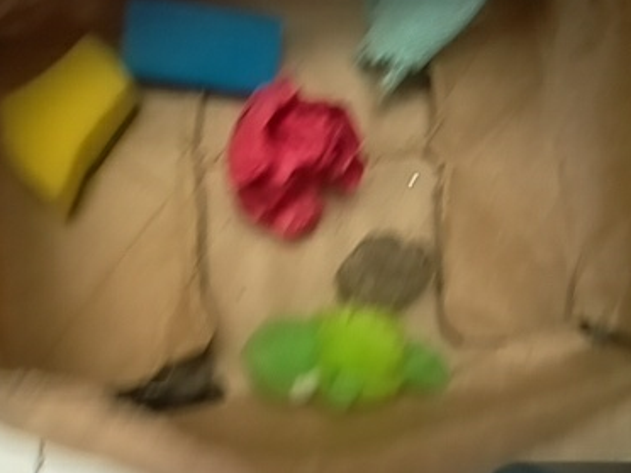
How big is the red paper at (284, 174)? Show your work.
Physical span ~ 5.2 cm
Edge pixels: (257, 224), (327, 100)
Span in pixels = sqrt((327 - 257)**2 + (224 - 100)**2) = 142 px
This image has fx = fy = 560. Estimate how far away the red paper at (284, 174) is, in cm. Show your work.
Depth = focal length * physical span / span in pixels = 560 * 5.2 / 142 = 20.5 cm
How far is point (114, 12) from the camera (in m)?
0.230
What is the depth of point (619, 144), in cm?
21.0
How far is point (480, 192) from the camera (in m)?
0.230
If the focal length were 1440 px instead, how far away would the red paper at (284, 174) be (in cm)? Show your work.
Depth = focal length * physical span / span in pixels = 1440 * 5.2 / 142 = 52.7 cm
